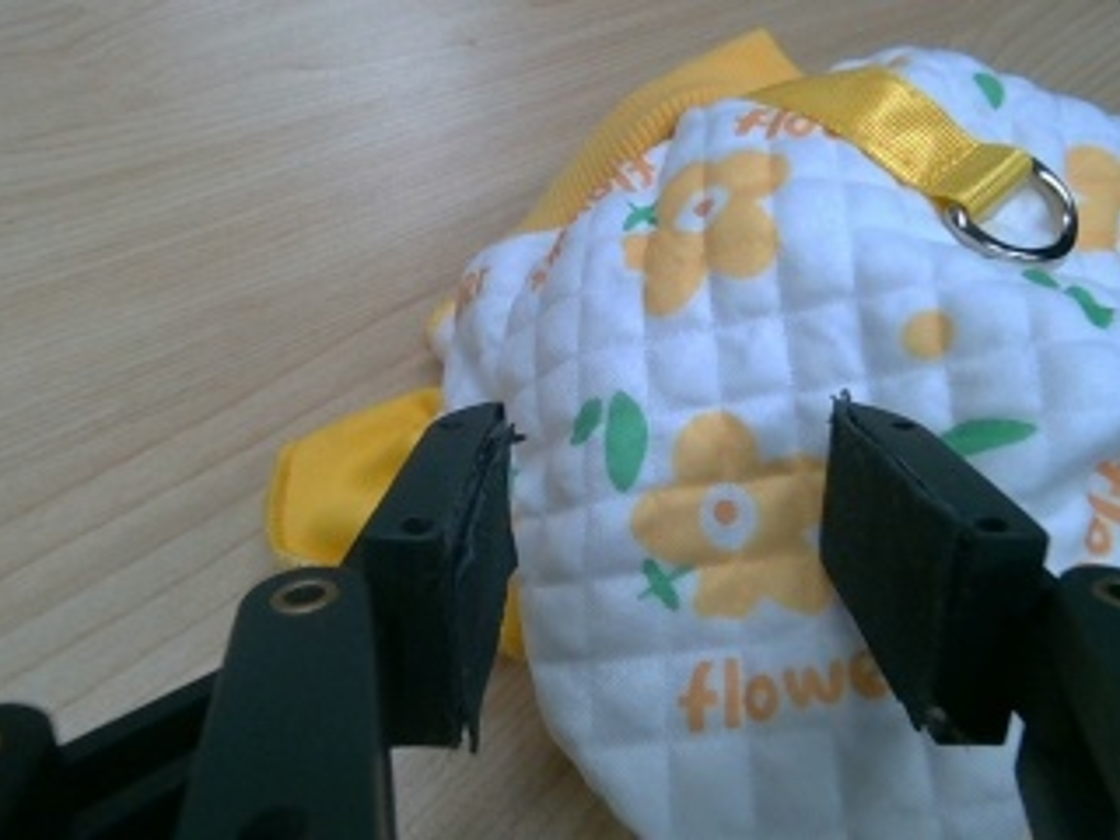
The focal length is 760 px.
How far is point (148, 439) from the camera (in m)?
0.161
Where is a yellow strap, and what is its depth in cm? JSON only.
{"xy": [862, 103], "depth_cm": 12.6}
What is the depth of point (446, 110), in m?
0.234
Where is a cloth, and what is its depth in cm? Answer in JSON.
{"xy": [722, 285], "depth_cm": 11.8}
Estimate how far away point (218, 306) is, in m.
0.182
